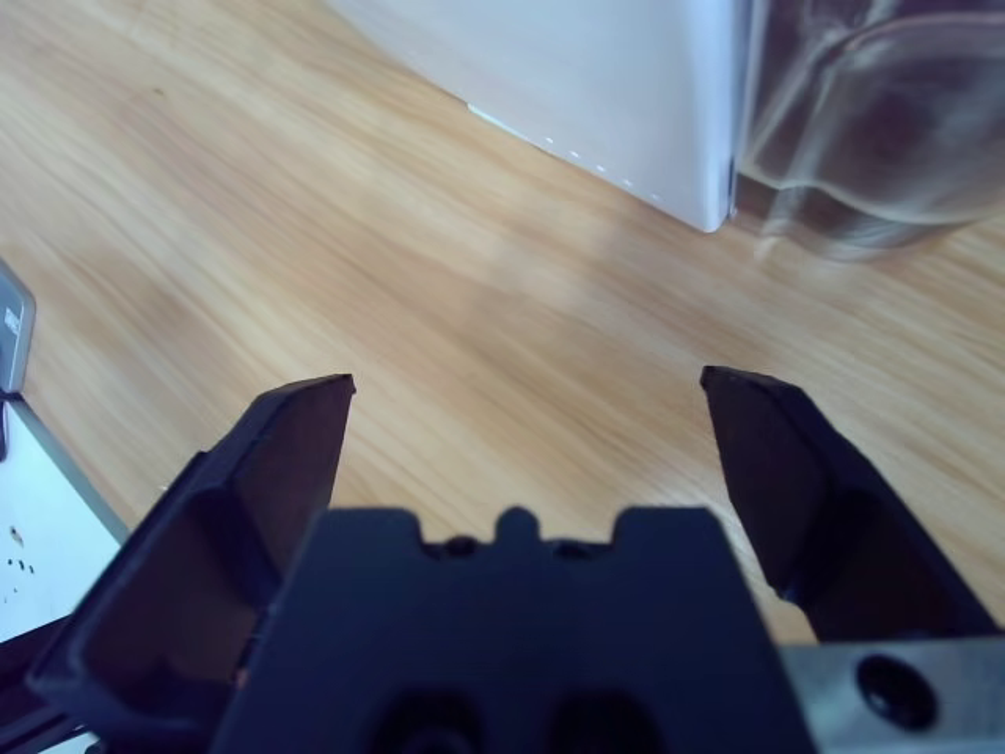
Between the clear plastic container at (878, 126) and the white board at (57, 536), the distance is 62.4 cm.
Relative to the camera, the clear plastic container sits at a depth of 7.8 cm.
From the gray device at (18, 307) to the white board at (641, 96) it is 53.6 cm.
